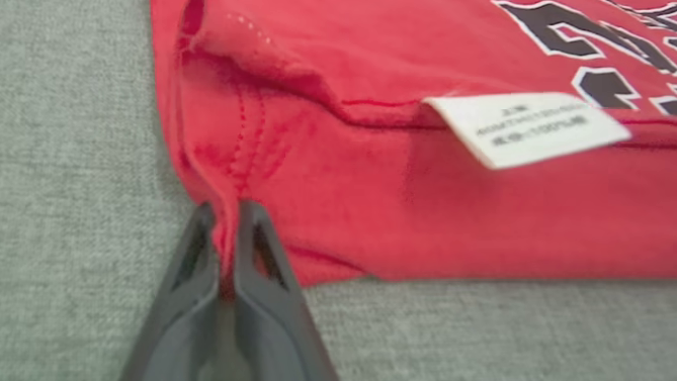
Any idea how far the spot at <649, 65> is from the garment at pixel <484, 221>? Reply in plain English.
Roughly 5.6 inches in a straight line.
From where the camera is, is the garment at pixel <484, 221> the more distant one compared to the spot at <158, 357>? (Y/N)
Y
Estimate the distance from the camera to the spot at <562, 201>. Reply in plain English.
It's about 5.2 inches away.
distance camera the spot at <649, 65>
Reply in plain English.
Close to 8.5 inches.
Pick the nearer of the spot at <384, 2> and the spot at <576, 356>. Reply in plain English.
The spot at <576, 356>.
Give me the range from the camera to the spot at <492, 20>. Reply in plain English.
7.7 inches or so.
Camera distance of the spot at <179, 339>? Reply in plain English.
Looks like 2.6 inches.
